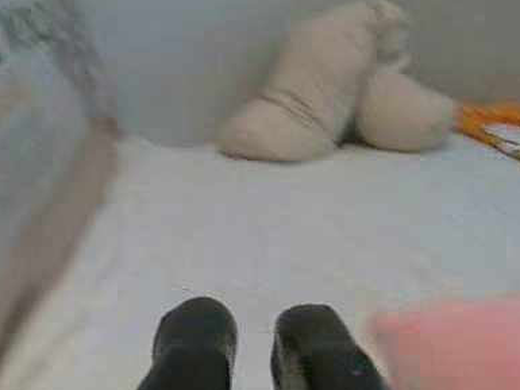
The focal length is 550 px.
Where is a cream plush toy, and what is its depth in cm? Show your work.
Position in the image: (341, 76)
Endpoints: (327, 12), (338, 141)
Size in the image = sqrt((338 - 327)^2 + (141 - 12)^2) = 129 px
Actual size: about 24.4 cm
Depth = focal length * actual size / size in the image = 550 * 24.4 / 129 = 104.0 cm
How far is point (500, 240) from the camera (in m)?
0.714
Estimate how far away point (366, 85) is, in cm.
105.6
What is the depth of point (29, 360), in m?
0.489
